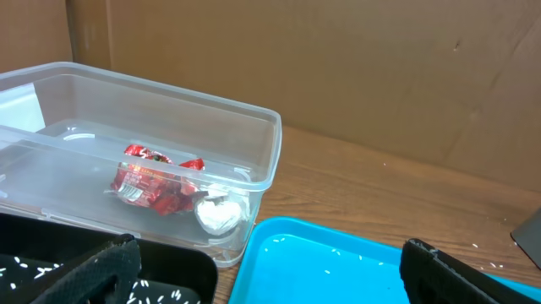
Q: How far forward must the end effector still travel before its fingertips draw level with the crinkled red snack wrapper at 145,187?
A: 132 millimeters
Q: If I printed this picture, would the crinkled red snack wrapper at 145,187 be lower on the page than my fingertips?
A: no
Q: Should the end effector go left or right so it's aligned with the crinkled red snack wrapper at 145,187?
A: left
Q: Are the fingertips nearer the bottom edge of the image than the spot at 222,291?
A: no
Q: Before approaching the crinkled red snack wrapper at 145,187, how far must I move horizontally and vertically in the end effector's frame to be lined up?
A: 110 millimeters left and 61 millimeters down
